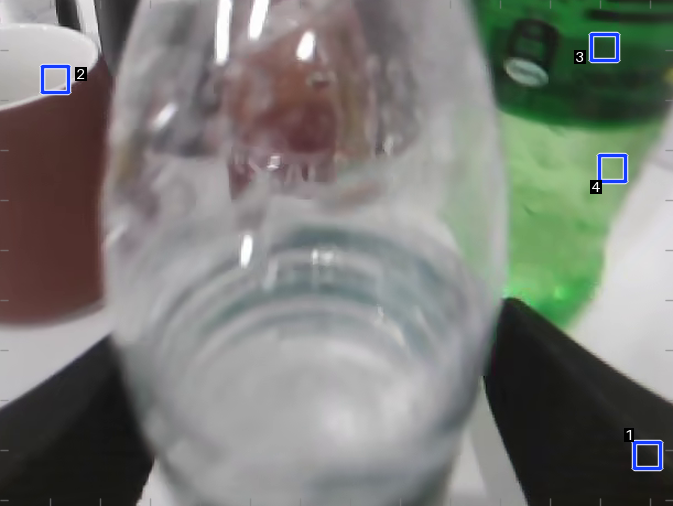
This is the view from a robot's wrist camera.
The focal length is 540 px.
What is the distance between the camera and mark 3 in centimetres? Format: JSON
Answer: {"estimate_cm": 11.4}
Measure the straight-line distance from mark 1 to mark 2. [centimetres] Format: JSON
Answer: {"estimate_cm": 21.5}
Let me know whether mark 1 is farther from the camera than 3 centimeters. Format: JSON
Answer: {"estimate": true}
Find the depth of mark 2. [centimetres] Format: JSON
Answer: {"estimate_cm": 20.2}
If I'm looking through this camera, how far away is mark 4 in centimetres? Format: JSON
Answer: {"estimate_cm": 13.6}
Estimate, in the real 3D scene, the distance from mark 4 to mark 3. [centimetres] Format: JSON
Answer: {"estimate_cm": 3.4}
